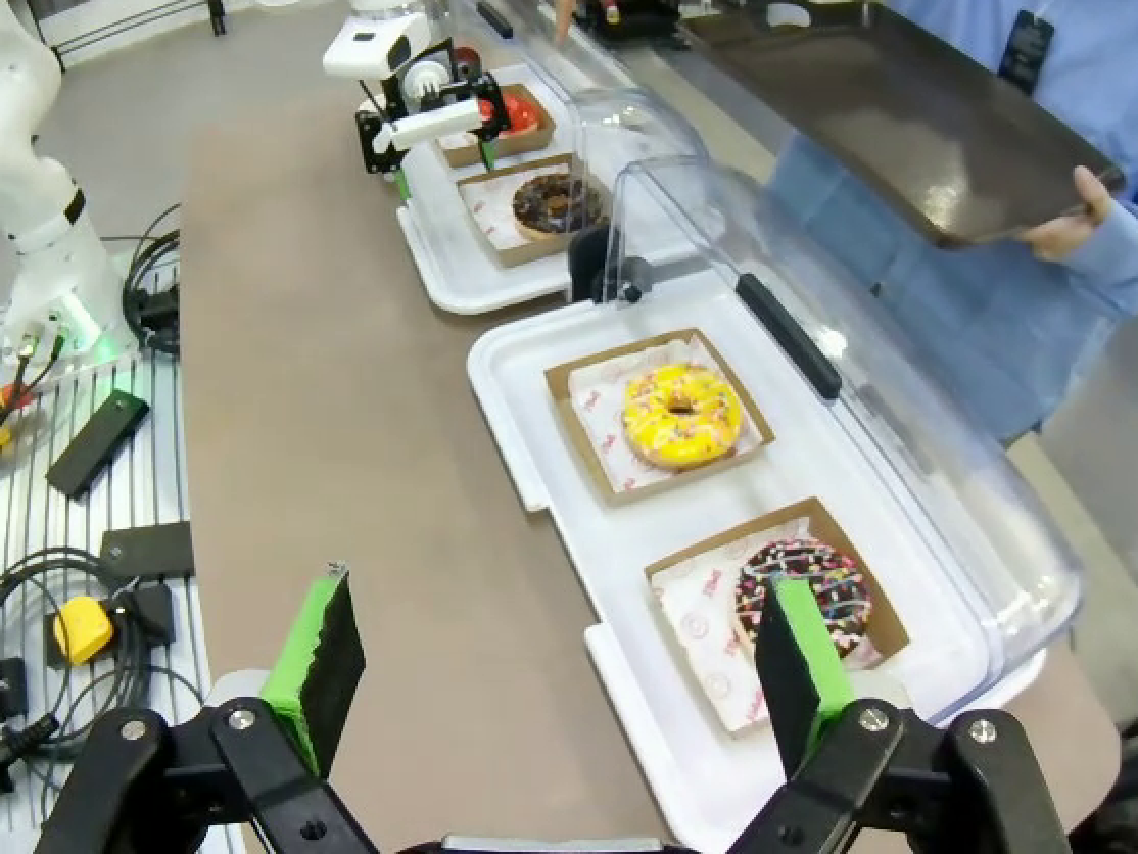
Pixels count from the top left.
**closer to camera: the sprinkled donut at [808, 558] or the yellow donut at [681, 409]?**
The sprinkled donut

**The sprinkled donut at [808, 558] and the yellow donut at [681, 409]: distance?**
15.6 centimetres

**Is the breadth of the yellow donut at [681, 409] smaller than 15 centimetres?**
Yes

